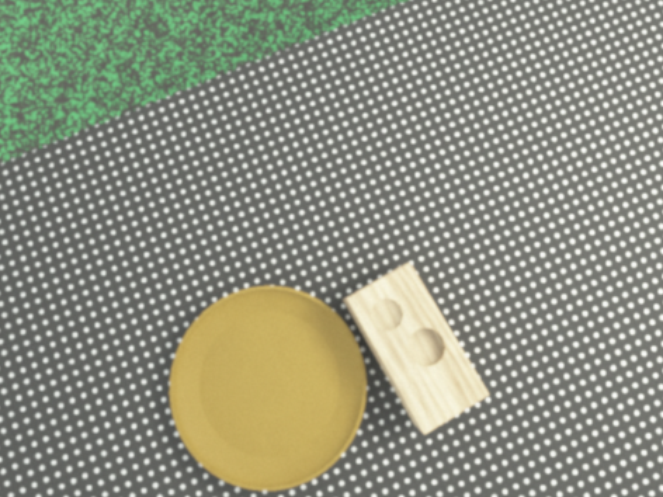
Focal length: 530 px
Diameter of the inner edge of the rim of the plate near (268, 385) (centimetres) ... 19.3
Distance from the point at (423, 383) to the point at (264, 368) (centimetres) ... 16.3
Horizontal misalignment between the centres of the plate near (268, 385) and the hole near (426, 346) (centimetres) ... 16.0
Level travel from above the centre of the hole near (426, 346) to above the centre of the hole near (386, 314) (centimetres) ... 4.9
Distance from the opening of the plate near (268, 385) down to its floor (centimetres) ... 1.5
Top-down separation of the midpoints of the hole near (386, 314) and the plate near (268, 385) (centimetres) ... 13.7
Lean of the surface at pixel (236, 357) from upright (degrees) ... 90
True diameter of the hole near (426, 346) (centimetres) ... 3.6
